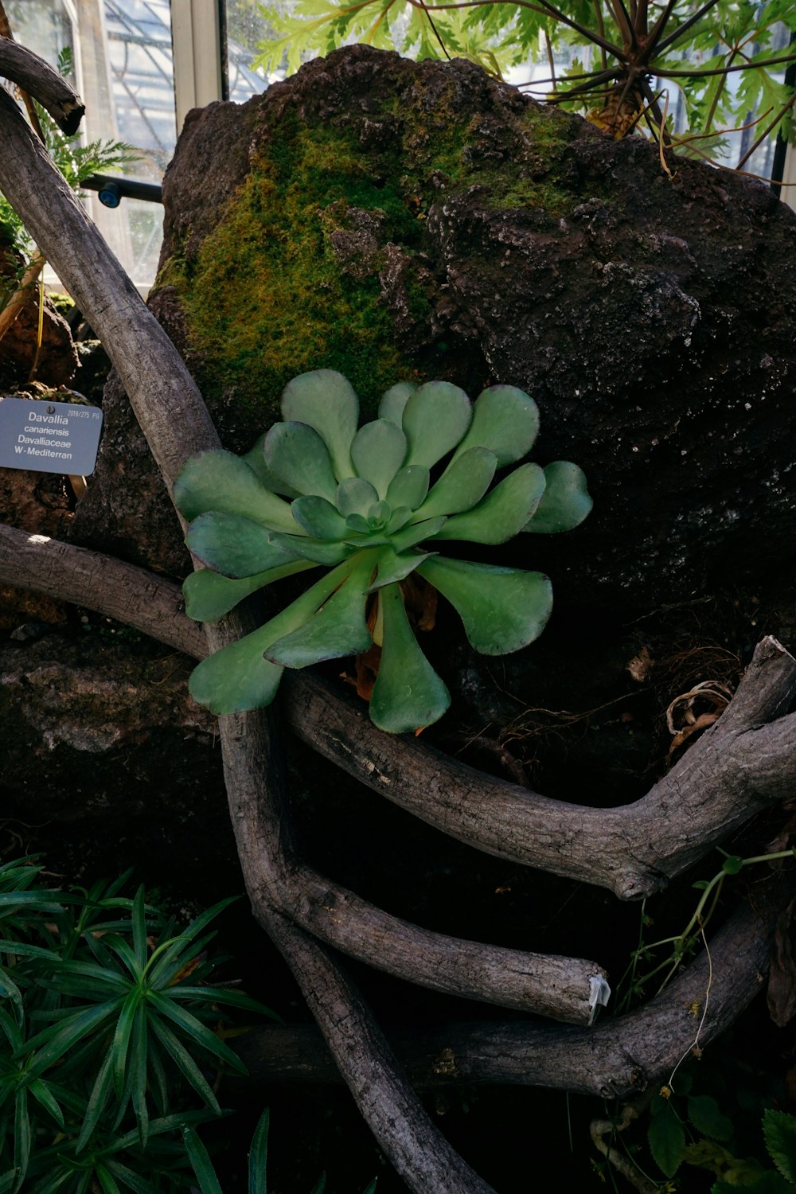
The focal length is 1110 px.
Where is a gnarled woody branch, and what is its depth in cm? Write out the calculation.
Position in the image: (552, 1043)
Edges: (255, 1077), (757, 991)
Apparent size = √((757 − 255)² + (1077 − 991)²) = 509 px
Actual size ≈ 35.3 cm
Depth = focal length × actual size ÷ apparent size = 1110 × 35.3 ÷ 509 = 77.0 cm
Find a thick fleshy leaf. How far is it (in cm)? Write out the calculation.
Position in the image: (247, 658)
Edges: (205, 707), (348, 563)
Apparent size = √((348 − 205)² + (707 − 563)²) = 203 px
Actual size ≈ 13.8 cm
Depth = focal length × actual size ÷ apparent size = 1110 × 13.8 ÷ 203 = 75.5 cm
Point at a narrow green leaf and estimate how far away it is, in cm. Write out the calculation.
Position in the image: (403, 675)
Edges: (391, 585), (411, 728)
Apparent size = √((411 − 391)² + (728 − 585)²) = 144 px
Actual size ≈ 9.5 cm
Depth = focal length × actual size ÷ apparent size = 1110 × 9.5 ÷ 144 = 73.2 cm
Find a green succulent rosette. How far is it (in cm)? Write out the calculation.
Position in the image: (372, 534)
Edges: (189, 609), (575, 466)
Apparent size = √((575 − 189)² + (609 − 466)²) = 412 px
Actual size ≈ 28.4 cm
Depth = focal length × actual size ÷ apparent size = 1110 × 28.4 ÷ 412 = 76.5 cm
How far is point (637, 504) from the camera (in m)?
0.804
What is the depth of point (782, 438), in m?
0.792
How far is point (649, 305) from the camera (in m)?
0.769
